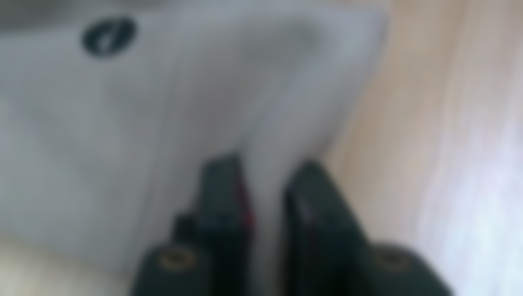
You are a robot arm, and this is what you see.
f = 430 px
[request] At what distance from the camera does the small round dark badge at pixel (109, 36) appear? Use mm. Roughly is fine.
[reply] 136
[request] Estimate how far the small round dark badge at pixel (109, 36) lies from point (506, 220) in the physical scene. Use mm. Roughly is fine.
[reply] 124
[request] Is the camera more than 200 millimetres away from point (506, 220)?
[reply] Nope.
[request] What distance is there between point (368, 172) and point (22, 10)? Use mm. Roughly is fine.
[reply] 138
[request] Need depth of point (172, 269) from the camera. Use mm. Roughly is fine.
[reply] 67
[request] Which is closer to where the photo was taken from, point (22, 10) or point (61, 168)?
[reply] point (61, 168)
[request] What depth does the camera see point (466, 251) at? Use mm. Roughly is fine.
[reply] 108
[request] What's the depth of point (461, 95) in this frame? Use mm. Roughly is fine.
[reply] 127
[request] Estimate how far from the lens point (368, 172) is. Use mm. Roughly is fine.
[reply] 120
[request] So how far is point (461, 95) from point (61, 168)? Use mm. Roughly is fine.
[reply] 115
